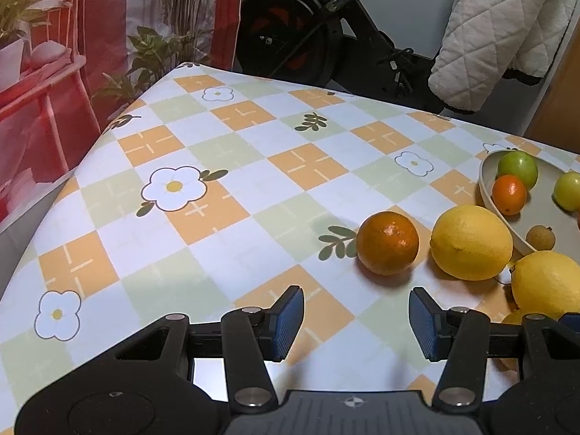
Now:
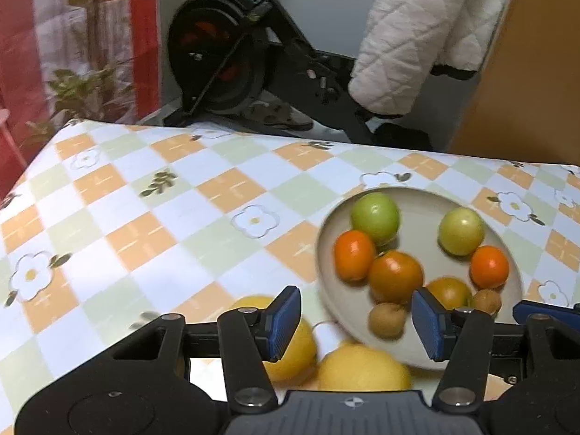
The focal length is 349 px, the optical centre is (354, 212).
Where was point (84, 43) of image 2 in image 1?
[170, 5]
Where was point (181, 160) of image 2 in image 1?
[326, 108]
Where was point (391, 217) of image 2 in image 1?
[534, 170]
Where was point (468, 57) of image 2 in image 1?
[537, 65]
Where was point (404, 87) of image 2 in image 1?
[481, 85]
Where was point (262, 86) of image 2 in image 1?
[331, 76]
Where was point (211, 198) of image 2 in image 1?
[368, 141]
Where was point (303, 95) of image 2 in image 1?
[372, 88]
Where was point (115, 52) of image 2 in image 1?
[198, 21]
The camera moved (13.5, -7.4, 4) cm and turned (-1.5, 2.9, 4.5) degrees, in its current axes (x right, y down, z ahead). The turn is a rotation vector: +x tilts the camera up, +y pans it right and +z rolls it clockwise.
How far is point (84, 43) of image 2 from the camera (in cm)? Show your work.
In image 1: (170, 5)
Lens distortion: too large to triangulate
Depth ≈ 57.3 cm
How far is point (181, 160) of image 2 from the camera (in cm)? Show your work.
In image 1: (326, 108)
Lens distortion: too large to triangulate
Depth ≈ 36.5 cm
